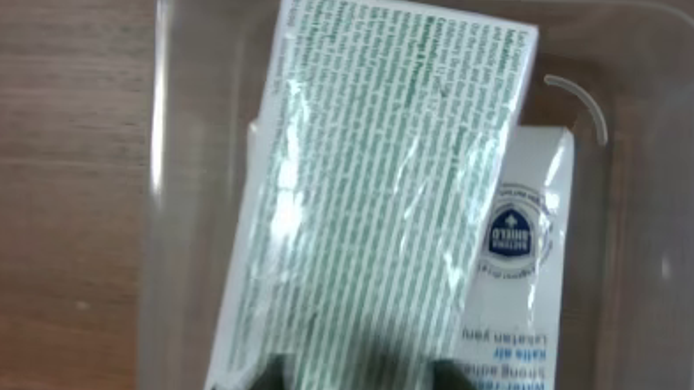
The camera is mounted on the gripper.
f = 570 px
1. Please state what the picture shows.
The picture shows a transparent container holding two overlapping white printed items, viewed from above.
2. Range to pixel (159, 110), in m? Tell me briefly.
Pixel (159, 110) has a depth from the camera of 0.23 metres.
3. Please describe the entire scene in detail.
A clear plastic container rests on a brown, wood-like surface. Inside it lies a glossy white item covered in dense green text, partly covering another white package with a dark blue shield emblem and printed lettering. Dark, blurred shapes appear along the bottom edge of the view.
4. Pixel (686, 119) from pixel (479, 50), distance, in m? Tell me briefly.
The distance from pixel (686, 119) to pixel (479, 50) is 0.13 metres.
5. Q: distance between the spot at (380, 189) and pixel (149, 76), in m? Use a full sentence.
The straight-line distance between the spot at (380, 189) and pixel (149, 76) is 0.16 metres.
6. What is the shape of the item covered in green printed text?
The item is rectangular.
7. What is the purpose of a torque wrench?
A torque wrench is used to tighten a fastener to a specified torque.
